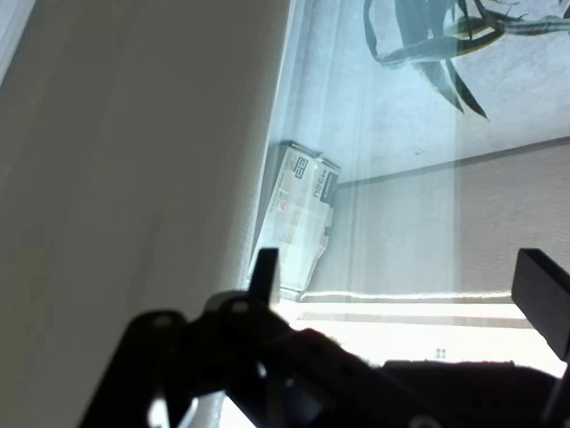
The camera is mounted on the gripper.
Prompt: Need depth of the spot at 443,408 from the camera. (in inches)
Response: 3.2 in

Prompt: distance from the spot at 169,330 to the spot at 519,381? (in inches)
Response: 3.1 in

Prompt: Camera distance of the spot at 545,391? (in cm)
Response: 8.5 cm

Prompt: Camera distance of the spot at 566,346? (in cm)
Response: 12.4 cm

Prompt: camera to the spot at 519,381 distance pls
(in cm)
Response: 8.8 cm

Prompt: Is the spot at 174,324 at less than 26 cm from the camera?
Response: yes

